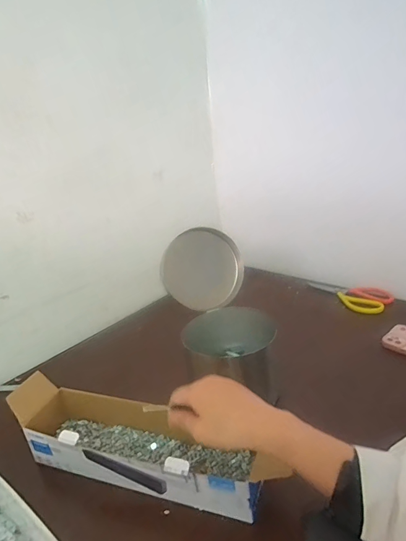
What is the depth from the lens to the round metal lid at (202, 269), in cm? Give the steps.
Opposite edges: (202, 227), (202, 312)
Actual span across the view ≈ 15.6 cm
Span in pixels = 312 - 227 = 85 px
Focal length ≈ 370 px
Distance from the camera = focal length × actual span / span in pixels = 370 × 15.6 / 85 = 67.9 cm
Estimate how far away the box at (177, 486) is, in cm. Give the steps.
Opposite edges: (5, 397), (286, 477)
Actual span across the view ≈ 40.4 cm
Span in pixels = √((286 - 5)² + (477 - 397)²) = 292 px
Distance from the camera = focal length × actual span / span in pixels = 370 × 40.4 / 292 = 51.2 cm
